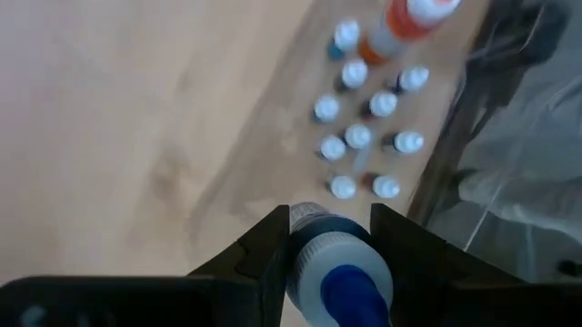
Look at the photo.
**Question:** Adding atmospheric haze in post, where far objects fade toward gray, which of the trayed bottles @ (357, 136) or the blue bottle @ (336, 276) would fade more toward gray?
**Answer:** the trayed bottles

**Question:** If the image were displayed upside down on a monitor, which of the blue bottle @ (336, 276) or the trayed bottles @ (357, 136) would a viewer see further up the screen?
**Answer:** the blue bottle

